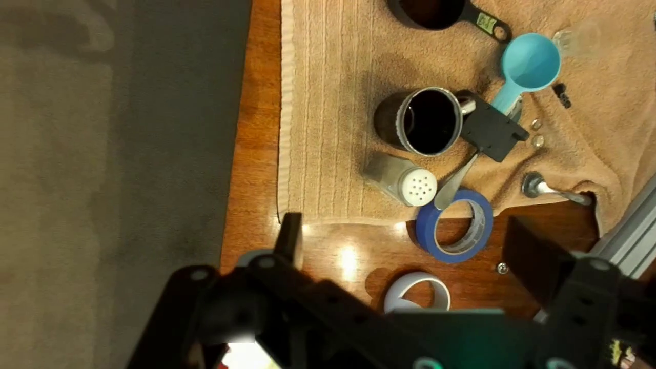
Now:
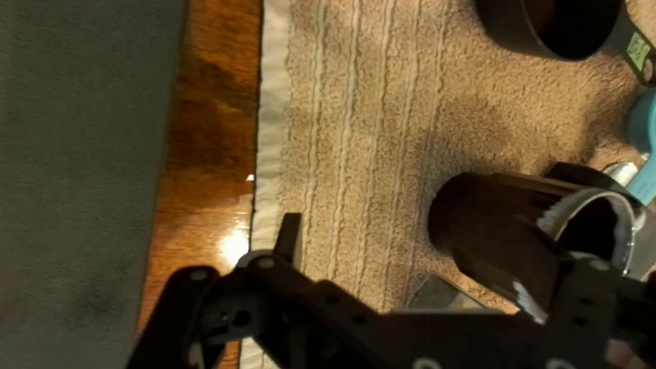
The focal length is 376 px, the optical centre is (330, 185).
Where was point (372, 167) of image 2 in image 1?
[338, 90]
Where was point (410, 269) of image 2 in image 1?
[365, 148]
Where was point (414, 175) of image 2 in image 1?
[362, 94]
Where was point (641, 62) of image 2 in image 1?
[490, 29]
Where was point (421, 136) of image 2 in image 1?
[364, 74]
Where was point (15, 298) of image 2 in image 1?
[133, 239]
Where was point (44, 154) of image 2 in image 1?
[152, 134]
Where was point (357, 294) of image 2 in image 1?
[335, 157]
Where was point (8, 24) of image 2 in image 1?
[130, 44]
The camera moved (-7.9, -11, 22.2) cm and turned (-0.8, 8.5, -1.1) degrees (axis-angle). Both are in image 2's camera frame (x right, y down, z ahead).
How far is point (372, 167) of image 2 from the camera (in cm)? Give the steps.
In image 1: (338, 90)
Lens distortion: small
Corrected for the turn = (338, 90) rotated by (0.8, -8.5, 1.1) degrees = (284, 83)
Parallax in x = 284 - 372 = -88 px
Pixels from centre = 284 - 330 = -46 px
Depth = (focal length * move right - pixels from centre * move ahead) / parallax = (376 * (-7.9) - (-46) * 22.2) / (-88) = (-2970.4 - (-1021.2)) / (-88) = -1949.2 / (-88) = 22.2 cm
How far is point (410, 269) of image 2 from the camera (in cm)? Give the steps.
In image 1: (365, 148)
Lens distortion: small
Corrected for the turn = (365, 148) rotated by (0.8, -8.5, 1.1) degrees = (310, 143)
Parallax in y = 143 - 269 = -126 px
Pixels from centre = 143 - 185 = -42 px
Depth = (focal length * move down - pixels from centre * move ahead) / parallax = (376 * (-11) - (-42) * 22.2) / (-126) = (-4136 - (-932.4)) / (-126) = -3203.6 / (-126) = 25.4 cm
